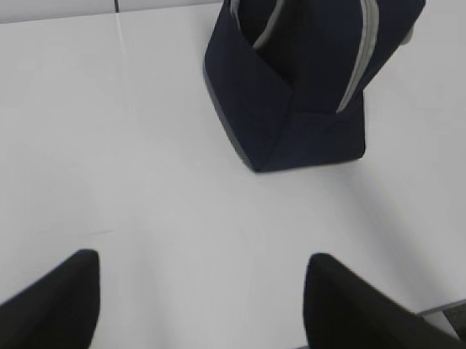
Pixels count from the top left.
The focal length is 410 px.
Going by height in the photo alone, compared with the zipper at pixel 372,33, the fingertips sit lower.
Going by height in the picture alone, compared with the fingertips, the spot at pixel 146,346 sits lower.
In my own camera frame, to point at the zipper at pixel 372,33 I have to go up.
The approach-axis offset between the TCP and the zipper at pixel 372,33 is 11.3in.
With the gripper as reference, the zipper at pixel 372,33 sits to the right.
